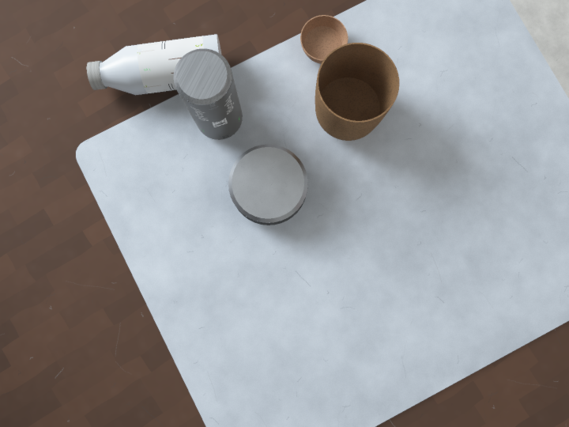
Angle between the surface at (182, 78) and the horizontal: 0 degrees
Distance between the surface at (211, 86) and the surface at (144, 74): 5.0 inches
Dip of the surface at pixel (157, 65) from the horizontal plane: 18 degrees
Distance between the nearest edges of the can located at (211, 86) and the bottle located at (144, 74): 0.2 inches
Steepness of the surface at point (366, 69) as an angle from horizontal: 87 degrees
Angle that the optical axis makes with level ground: 83 degrees
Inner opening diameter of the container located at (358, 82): 3.1 inches
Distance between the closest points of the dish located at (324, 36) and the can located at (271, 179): 4.3 inches
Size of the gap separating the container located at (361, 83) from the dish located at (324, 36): 0.6 inches
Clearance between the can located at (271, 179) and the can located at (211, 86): 1.2 inches
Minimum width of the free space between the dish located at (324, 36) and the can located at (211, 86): 3.7 inches
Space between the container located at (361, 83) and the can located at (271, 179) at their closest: 1.8 inches
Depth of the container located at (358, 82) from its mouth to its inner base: 3.3 inches
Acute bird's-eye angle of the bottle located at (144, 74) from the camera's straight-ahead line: 82 degrees
